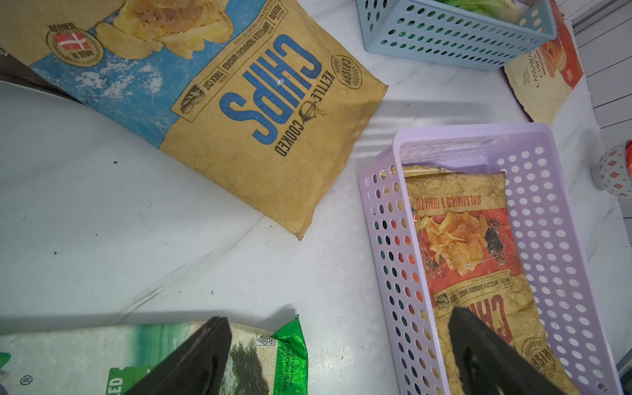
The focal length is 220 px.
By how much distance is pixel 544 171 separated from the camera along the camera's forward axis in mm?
281

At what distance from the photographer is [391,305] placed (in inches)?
8.95

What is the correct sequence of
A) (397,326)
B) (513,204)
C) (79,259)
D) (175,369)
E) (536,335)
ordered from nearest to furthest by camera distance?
1. (175,369)
2. (79,259)
3. (397,326)
4. (536,335)
5. (513,204)

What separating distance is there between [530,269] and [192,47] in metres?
0.46

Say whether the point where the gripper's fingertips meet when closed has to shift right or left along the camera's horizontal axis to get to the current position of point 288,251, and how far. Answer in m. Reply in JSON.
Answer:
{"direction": "left", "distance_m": 0.037}

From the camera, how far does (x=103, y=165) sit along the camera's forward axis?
0.17 m

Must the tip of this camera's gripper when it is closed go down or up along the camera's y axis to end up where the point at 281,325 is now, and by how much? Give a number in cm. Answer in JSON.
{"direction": "down", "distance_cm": 6.0}

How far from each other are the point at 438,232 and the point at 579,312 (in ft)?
0.64

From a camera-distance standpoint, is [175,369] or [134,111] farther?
[134,111]

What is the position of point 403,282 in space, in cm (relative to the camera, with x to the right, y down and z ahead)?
(6.9, 7.1, 19.9)

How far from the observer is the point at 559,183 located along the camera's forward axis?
0.27 metres

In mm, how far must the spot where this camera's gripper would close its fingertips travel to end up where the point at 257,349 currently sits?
124

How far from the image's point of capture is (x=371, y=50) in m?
0.28

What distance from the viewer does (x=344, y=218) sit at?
0.800ft

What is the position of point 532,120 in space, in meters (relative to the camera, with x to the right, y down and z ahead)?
(0.388, -0.139, 0.418)

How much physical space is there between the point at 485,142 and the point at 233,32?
285 millimetres

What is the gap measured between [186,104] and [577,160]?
710mm

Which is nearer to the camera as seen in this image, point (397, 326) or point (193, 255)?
point (193, 255)

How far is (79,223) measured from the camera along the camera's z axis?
0.16 meters

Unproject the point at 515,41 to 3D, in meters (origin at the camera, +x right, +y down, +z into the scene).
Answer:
(0.259, -0.202, 0.304)

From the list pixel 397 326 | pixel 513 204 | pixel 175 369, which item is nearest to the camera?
pixel 175 369

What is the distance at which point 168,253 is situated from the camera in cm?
17.9

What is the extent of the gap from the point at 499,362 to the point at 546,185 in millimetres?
320

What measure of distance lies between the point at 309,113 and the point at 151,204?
0.517ft

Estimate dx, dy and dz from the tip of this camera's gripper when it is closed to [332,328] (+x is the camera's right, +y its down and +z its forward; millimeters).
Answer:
(6, 71, 127)

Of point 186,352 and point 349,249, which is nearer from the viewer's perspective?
point 186,352

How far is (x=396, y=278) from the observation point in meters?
0.21
